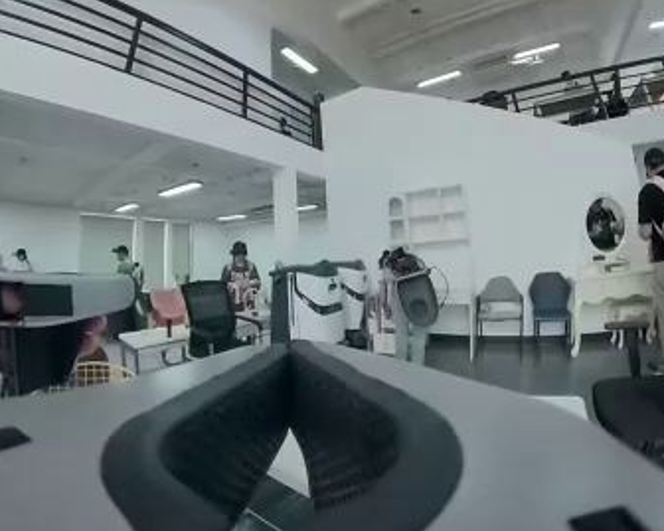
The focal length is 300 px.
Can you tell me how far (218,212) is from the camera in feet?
17.575

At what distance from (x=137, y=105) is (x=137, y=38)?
83.4 centimetres

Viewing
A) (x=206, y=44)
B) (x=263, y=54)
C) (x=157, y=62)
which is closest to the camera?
(x=157, y=62)

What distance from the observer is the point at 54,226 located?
3926 mm

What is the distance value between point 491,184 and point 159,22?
4.090 m

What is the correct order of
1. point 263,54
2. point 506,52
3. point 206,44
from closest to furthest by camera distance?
1. point 206,44
2. point 263,54
3. point 506,52

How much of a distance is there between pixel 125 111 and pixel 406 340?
3.172 metres

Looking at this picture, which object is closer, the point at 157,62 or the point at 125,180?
the point at 157,62

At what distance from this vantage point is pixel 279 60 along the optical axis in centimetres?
413.1

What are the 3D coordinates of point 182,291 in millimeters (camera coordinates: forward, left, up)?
(2364, 1246, -256)

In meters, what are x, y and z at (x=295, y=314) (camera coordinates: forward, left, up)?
(3.012, 0.359, -0.499)

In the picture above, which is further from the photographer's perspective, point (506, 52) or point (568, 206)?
point (506, 52)

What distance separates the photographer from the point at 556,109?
374.2cm

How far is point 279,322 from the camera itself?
121.83 inches

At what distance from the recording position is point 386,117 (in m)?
3.622

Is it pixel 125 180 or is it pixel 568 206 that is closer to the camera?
pixel 568 206

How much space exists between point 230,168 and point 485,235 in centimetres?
327.0

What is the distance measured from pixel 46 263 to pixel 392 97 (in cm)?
628.9

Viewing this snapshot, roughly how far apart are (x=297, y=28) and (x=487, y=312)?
482.9 centimetres

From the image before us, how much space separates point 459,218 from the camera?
3376mm

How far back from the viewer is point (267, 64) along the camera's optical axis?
3453mm

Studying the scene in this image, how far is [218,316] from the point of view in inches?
96.89

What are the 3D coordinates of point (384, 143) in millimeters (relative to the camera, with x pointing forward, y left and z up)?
(3670, -719, 1578)
